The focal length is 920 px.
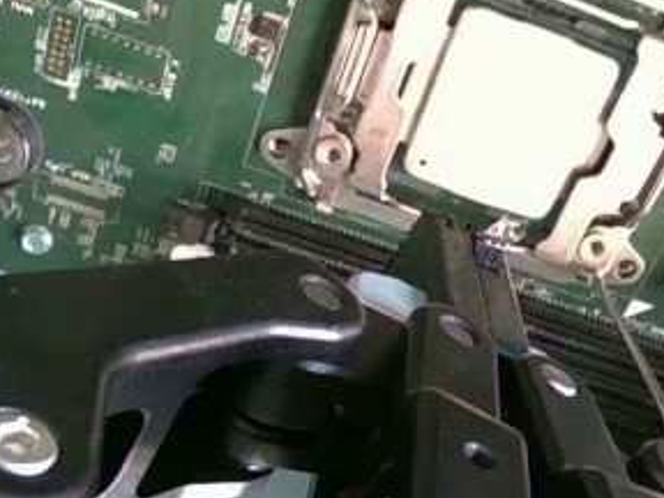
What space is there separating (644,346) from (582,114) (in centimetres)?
7.2

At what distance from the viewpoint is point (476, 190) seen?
0.22 meters

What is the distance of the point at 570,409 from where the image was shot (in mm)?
116

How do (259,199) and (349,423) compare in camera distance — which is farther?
(259,199)

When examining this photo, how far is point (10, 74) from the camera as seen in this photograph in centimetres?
22.3

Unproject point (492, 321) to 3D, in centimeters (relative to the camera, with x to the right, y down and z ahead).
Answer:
(2.3, 1.1, 13.2)

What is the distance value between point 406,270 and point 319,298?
0.140 feet

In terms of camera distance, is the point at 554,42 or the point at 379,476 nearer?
the point at 379,476

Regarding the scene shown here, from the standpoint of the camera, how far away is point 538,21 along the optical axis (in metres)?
0.20

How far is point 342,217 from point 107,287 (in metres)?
0.14

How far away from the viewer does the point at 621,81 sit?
0.674ft

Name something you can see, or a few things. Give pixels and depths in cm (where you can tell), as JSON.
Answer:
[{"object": "cpu cover", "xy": [386, 38], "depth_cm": 20.7}, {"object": "thin wire locking lever", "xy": [642, 360]}]

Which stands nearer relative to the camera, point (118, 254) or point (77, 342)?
point (77, 342)

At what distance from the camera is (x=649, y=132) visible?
0.21 meters

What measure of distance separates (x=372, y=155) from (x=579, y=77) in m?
0.05

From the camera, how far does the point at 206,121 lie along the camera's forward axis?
225 mm

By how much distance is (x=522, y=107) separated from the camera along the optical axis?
209 millimetres

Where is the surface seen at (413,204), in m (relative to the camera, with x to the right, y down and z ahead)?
(0.020, -0.011, 0.227)
